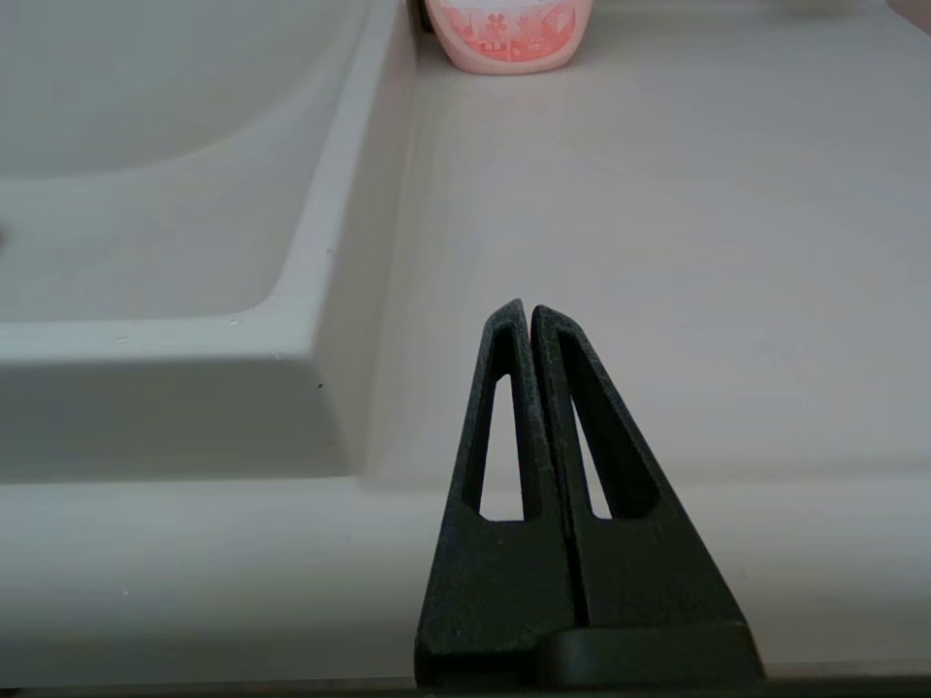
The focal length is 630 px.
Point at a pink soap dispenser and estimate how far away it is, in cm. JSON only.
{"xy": [507, 34], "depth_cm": 38.2}
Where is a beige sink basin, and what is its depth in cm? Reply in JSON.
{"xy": [108, 145], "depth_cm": 41.9}
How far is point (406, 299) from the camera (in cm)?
26.1
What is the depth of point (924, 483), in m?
0.19
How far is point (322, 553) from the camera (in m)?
0.18
